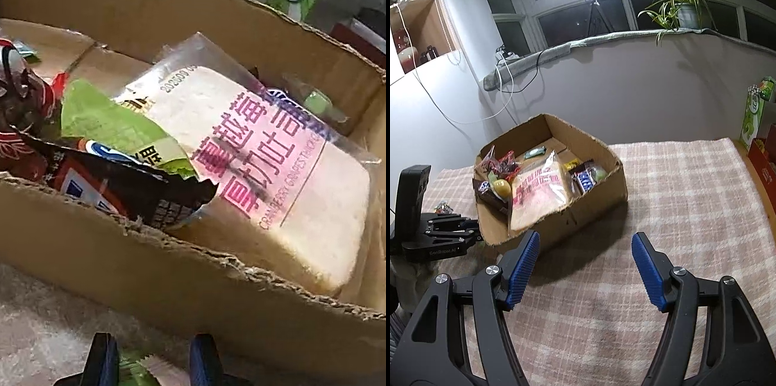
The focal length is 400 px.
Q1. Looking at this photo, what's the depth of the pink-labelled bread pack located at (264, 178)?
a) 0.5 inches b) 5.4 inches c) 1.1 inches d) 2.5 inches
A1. b

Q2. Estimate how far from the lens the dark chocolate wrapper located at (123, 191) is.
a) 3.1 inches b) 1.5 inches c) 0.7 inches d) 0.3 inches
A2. a

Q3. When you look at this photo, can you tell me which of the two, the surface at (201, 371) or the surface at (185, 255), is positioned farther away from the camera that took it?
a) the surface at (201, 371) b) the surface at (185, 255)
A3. a

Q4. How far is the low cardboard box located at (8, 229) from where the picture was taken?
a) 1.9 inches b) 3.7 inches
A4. b

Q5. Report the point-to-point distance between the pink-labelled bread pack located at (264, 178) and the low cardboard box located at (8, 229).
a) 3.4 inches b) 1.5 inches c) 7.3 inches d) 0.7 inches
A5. a

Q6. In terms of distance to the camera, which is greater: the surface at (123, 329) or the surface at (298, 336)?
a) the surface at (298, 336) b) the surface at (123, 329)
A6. b

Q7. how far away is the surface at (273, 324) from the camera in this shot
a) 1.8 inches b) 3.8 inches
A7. b

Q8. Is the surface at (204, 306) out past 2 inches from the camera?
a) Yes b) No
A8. a

